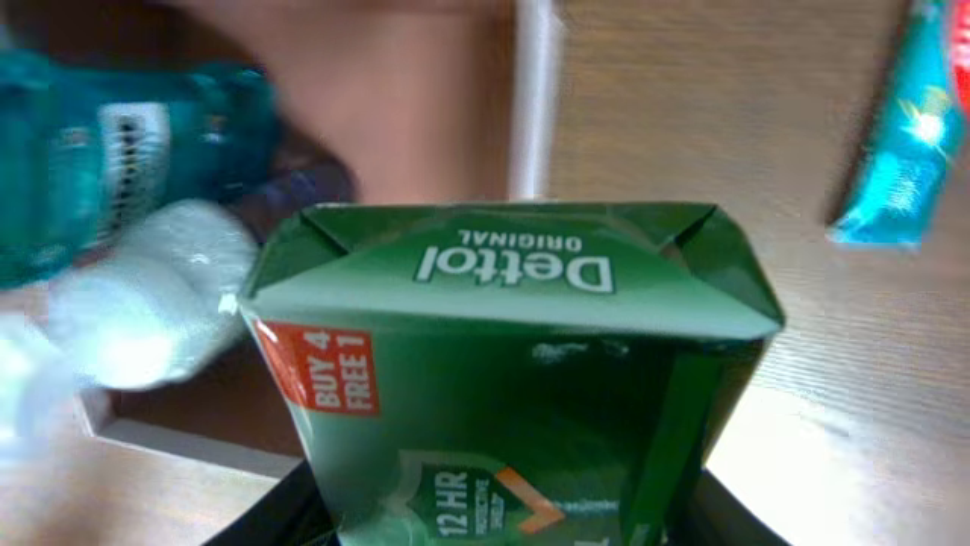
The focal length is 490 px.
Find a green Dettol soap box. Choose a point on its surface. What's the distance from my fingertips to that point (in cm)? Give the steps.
Where the fingertips would meet: at (479, 452), depth ≈ 9.5 cm
Green Dettol soap box: at (513, 346), depth ≈ 4.8 cm
Ahead = object depth - fingertip depth = 4.8 - 9.5 = -4.7 cm
Right of the fingertips ≈ 0.3 cm
Down from the fingertips ≈ -2.7 cm
Total distance = √(ahead² + right² + down²) = √((-4.7)² + 0.3² + (-2.7)²) = 5.4 cm
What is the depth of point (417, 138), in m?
0.244
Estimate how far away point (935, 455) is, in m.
0.242
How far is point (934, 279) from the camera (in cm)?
21.5
